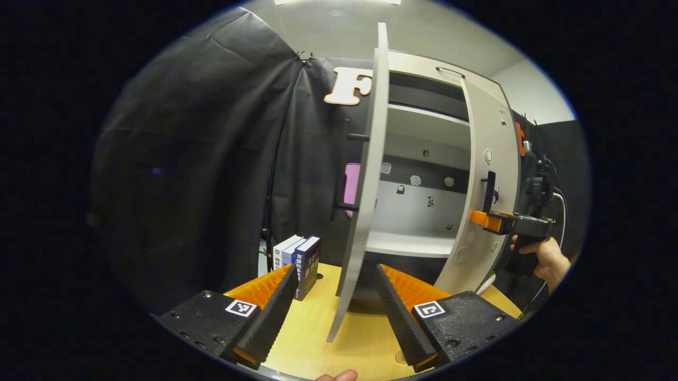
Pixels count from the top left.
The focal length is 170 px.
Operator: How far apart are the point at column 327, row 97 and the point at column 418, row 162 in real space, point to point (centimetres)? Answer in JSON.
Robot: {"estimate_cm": 54.7}
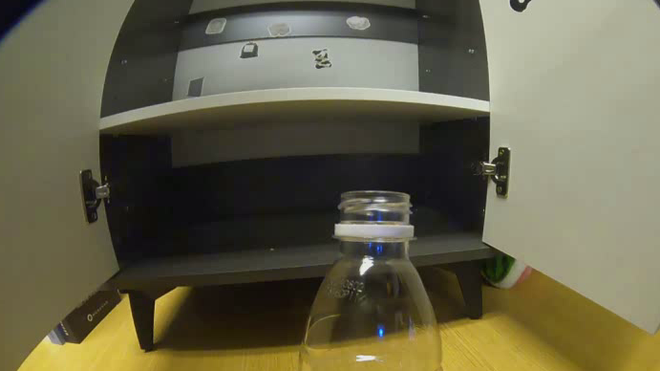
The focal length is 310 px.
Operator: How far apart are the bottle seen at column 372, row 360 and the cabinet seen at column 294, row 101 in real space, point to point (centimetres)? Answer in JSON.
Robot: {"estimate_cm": 26.9}
